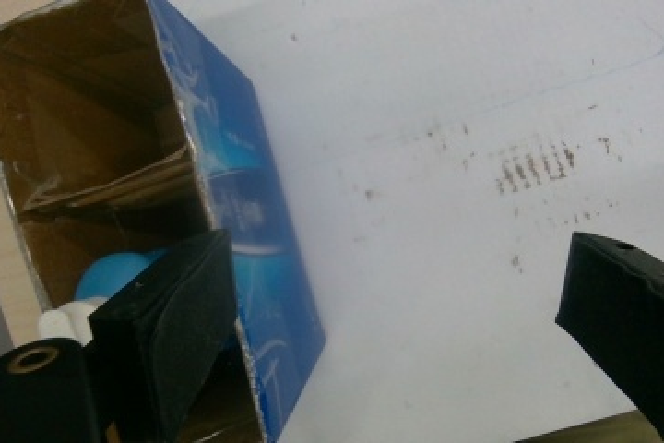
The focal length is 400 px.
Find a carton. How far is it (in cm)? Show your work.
Pixel: (262, 229)
Endpoints: (31, 266), (279, 183)
Apparent size = √((279 − 31)² + (266 − 183)²) = 262 px
Actual size ≈ 17.7 cm
Distance = focal length × actual size / apparent size = 400 × 17.7 / 262 = 27.0 cm
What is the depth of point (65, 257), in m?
0.224
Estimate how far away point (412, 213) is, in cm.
36.0
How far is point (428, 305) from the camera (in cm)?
36.4
